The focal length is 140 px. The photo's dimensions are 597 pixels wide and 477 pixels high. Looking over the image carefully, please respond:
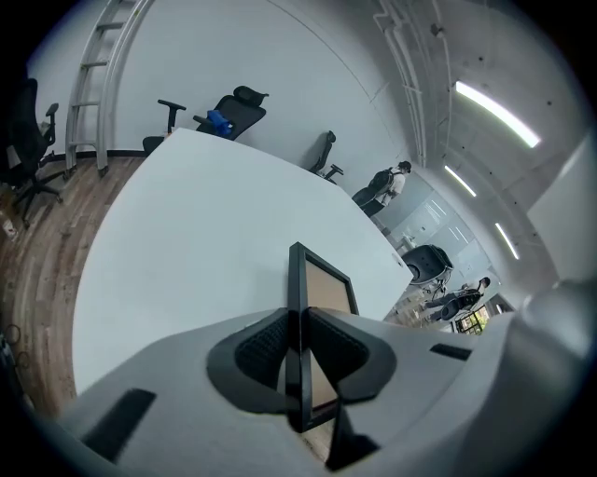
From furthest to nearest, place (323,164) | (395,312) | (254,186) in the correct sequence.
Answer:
(323,164) > (395,312) > (254,186)

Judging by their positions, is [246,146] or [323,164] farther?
[323,164]

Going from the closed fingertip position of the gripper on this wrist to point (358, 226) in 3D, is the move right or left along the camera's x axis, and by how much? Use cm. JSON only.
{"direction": "right", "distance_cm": 21.2}

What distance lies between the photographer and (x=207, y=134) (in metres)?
0.348

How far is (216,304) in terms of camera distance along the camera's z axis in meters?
0.111

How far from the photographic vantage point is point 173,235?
0.126 metres

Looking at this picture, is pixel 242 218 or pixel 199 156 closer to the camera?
pixel 242 218

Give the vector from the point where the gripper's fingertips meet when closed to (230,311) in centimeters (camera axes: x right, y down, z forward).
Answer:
(-6.9, 1.4, 0.4)

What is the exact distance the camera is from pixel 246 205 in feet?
0.751

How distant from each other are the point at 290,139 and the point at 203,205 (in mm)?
2280

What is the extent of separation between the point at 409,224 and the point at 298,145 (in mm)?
4573

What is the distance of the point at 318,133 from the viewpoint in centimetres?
201.4

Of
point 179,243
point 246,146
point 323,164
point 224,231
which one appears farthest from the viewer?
point 323,164

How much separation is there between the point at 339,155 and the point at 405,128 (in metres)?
2.264

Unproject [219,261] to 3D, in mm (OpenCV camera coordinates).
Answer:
(-84, 25, 140)

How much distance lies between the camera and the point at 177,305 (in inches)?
3.57

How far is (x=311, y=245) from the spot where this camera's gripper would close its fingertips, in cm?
14.8

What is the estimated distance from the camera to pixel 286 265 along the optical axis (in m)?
0.188

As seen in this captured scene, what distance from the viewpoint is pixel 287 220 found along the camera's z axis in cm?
26.7

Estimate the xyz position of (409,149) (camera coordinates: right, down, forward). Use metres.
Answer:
(3.542, -2.812, 3.307)

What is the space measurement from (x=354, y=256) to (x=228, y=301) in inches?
11.08

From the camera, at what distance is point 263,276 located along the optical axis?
0.521 ft

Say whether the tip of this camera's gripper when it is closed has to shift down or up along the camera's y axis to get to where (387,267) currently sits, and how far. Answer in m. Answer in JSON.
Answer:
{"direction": "down", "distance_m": 0.038}

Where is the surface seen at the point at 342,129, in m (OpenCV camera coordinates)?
(0.814, -1.964, 2.115)

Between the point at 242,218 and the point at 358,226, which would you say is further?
the point at 358,226

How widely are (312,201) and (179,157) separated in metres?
0.340

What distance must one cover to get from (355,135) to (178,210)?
3228 millimetres
